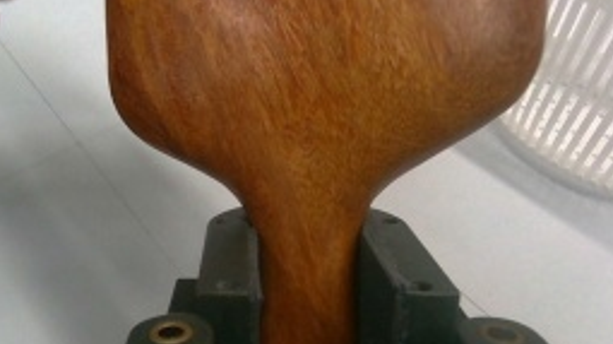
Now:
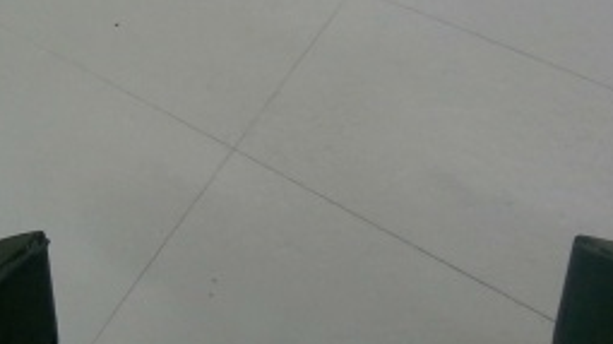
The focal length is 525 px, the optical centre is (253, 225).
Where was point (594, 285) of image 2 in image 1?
on the gripper
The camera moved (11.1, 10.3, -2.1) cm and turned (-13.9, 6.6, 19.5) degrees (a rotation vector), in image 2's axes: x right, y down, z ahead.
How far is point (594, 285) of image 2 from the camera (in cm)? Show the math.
Same point in image 1: it moves with the camera, so can't triangulate
Estimated depth ~ 8.3 cm
